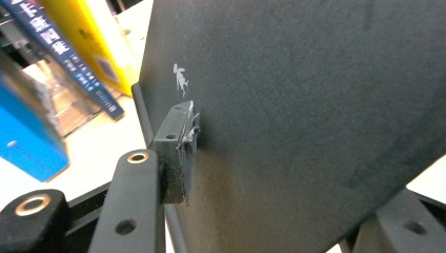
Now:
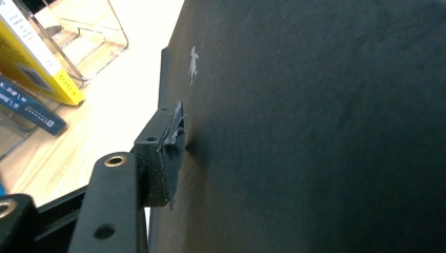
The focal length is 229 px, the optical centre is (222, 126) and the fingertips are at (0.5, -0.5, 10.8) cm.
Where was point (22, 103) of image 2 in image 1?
[95, 87]
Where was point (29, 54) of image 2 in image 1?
[107, 46]
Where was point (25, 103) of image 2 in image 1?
[97, 87]
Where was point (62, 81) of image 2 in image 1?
[128, 73]
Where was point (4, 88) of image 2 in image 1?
[85, 71]
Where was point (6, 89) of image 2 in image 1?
[86, 73]
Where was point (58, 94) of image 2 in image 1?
[122, 85]
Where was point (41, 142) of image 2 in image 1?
[101, 125]
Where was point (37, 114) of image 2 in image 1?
[104, 98]
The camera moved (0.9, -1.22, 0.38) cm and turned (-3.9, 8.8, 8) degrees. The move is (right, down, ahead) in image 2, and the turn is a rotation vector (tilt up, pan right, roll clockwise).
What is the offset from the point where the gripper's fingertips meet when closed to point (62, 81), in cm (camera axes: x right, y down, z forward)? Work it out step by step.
Match in image 1: (128, 73)
Lens distortion: small
Corrected for the turn = (128, 73) rotated by (3.9, -8.8, -8) degrees = (73, 69)
Parallax in y = 69 - 81 = -12 px
Pixels from centre = 69 - 126 = -57 px
Depth = (focal length * move down - pixels from centre * move ahead) / parallax = (229 * (-1.22) - (-57) * 0.38) / (-12) = (-279.38 - (-21.66)) / (-12) = -257.72 / (-12) = 21.5 cm
Right of the camera ~ -15.3 cm
Down from the camera ~ -4.3 cm
From the fingertips = (right, down, depth) - fingertips = (-15.3, -4.3, 21.5) - (0.5, -0.5, 10.8) = (-15.8, -3.8, 10.7) cm
If I closed now, would that point be between the fingertips? no
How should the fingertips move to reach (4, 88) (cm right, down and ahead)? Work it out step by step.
Match in image 1: (85, 71)
Lens distortion: small
Corrected for the turn = (85, 71) rotated by (3.9, -8.8, -8) degrees = (20, 72)
Parallax in x = 20 - 4 = 16 px
Pixels from centre = 20 - 222 = -202 px
Depth = (focal length * move right - pixels from centre * move ahead) / parallax = (229 * 0.9 - (-202) * 0.38) / 16 = (206.1 - (-76.76)) / 16 = 282.86 / 16 = 17.7 cm
Right of the camera ~ -17.0 cm
Down from the camera ~ -3.0 cm
From the fingertips = (right, down, depth) - fingertips = (-17.0, -3.0, 17.7) - (0.5, -0.5, 10.8) = (-17.5, -2.5, 6.9) cm
If I closed now, would that point be between the fingertips? no
